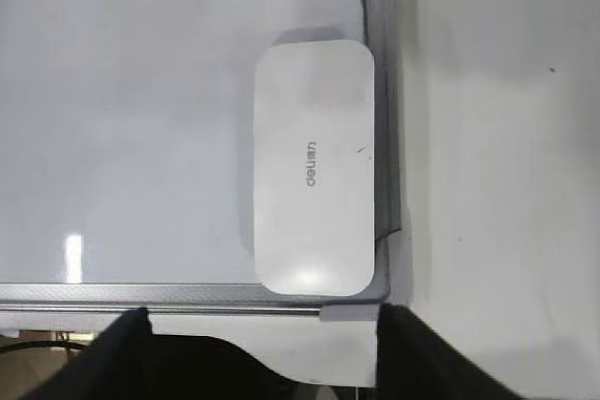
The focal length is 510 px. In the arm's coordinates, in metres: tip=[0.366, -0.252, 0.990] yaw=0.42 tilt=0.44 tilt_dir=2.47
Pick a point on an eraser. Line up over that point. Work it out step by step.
Eraser: pixel (314, 169)
Spot straight below the gripper: (315, 273)
Offset right in the image ≈ 0.001 m
Offset up in the image ≈ 0.051 m
Image right, in the arm's axes = (cos(yaw), sin(yaw)) = (cos(0.42), sin(0.42)) = (0.913, 0.408)
Image up, in the arm's axes = (-sin(yaw), cos(yaw)) = (-0.408, 0.913)
Move = offset right × image right + offset up × image up = 0.001 × (0.913, 0.408) + 0.051 × (-0.408, 0.913) = (-0.020, 0.047) m
Goal = tip + move = (0.366, -0.252) + (-0.020, 0.047) = (0.346, -0.205) m
Distance to move = √((-0.020)² + 0.047²) = 0.051 m
Lined up before the move (within 0.02 m)? 0.051 ≥ 0.02, so no
